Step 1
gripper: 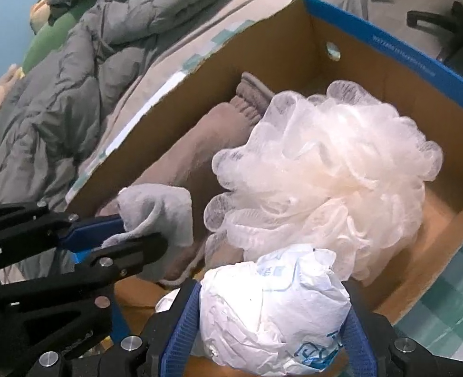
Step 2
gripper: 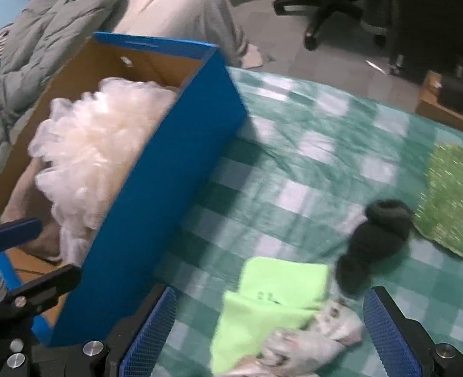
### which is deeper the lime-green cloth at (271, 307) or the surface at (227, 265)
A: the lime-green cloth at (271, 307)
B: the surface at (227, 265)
B

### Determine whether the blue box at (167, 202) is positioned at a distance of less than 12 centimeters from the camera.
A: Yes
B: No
B

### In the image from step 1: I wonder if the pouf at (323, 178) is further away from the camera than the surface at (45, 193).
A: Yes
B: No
B

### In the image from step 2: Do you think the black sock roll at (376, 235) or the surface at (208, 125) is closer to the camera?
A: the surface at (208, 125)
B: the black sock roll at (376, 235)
B

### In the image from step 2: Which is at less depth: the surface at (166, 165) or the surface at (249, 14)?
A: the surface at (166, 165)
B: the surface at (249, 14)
A

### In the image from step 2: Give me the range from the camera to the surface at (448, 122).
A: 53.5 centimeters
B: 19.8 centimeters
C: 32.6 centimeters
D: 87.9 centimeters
D

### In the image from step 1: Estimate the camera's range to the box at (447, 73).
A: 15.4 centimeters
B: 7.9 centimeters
A

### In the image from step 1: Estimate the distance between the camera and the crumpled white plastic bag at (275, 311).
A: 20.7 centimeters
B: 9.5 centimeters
B

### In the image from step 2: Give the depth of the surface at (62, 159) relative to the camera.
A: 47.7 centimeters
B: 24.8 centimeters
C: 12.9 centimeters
B

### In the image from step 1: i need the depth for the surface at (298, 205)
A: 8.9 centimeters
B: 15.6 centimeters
B

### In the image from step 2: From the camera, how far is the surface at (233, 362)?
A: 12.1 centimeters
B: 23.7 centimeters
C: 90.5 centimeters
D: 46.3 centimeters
B

